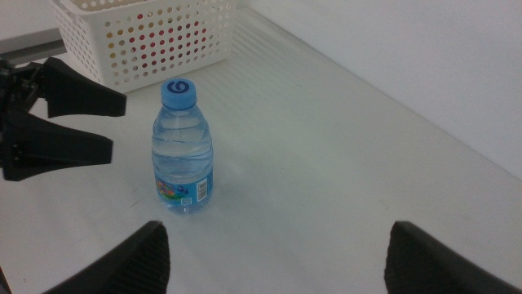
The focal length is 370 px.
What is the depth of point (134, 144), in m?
0.518
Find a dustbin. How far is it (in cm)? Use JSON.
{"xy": [147, 41], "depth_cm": 55.1}
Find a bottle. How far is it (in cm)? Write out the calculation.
Location: (183, 155)
Opposite edges: (152, 144), (212, 144)
Span in pixels = 212 - 152 = 60 px
Physical span ~ 6.1 cm
Distance = focal length * physical span / span in pixels = 370 * 6.1 / 60 = 37.6 cm
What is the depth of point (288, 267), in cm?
40.6
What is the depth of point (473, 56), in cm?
52.9
